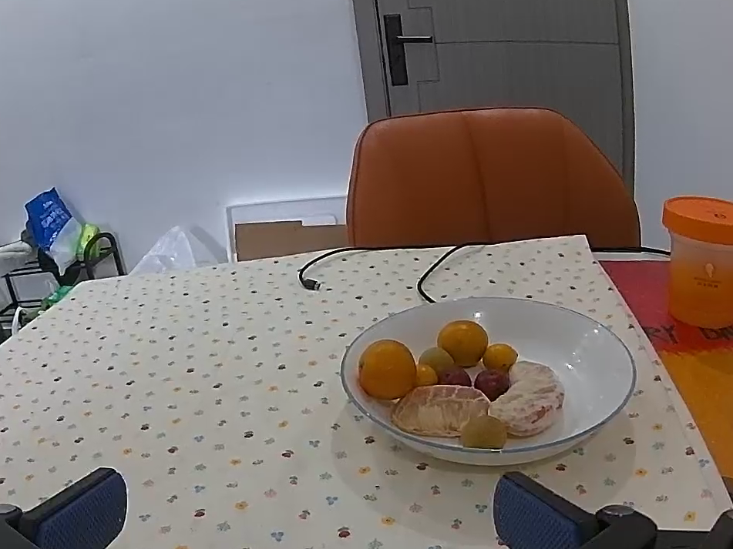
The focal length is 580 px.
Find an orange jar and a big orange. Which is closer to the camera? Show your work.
Orange jar: at (707, 271), depth ≈ 42.8 cm
Big orange: at (386, 369), depth ≈ 38.1 cm
Compare the depths: 38.1 < 42.8
Closer: big orange
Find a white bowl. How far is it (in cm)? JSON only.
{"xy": [590, 359], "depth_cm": 39.0}
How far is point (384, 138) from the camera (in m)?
0.80
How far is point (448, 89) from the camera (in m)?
1.67
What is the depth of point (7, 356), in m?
0.60
